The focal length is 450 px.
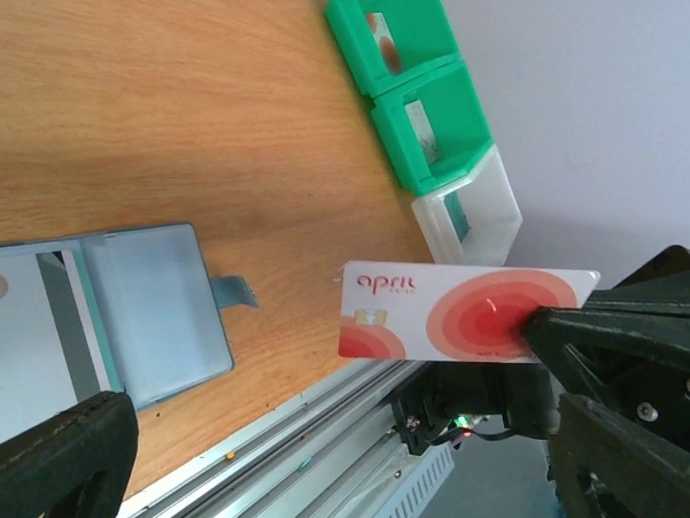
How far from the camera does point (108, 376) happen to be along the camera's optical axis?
0.232 m

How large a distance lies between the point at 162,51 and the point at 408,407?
0.372 m

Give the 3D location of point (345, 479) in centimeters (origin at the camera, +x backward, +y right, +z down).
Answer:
(-36.7, 0.0, 18.1)

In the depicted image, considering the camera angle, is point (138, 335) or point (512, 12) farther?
point (512, 12)

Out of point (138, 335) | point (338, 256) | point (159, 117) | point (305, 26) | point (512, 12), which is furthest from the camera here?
point (512, 12)

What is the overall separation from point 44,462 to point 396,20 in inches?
25.61

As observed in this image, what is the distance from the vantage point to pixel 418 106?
626mm

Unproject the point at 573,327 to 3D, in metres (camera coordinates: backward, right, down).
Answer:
(-0.152, 0.078, 0.023)

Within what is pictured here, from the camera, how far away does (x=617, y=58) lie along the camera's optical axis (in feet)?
2.030

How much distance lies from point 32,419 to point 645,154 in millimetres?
731

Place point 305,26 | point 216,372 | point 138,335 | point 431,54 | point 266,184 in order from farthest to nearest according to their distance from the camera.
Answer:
point 431,54 → point 305,26 → point 266,184 → point 216,372 → point 138,335

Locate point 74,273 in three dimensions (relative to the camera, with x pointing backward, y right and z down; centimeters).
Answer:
(-22.9, -14.0, 0.8)

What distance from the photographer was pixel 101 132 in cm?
26.8

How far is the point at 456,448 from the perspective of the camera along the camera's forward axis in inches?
20.17

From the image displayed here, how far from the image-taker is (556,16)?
2.133ft

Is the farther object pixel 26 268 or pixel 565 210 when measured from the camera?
pixel 565 210

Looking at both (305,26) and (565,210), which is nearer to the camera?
(305,26)

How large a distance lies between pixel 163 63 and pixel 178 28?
0.038 meters

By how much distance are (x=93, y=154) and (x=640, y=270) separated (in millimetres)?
297

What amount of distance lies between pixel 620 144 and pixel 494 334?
0.609 meters

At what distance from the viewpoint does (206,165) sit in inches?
12.76

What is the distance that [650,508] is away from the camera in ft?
0.212

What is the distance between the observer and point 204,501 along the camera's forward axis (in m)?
0.281
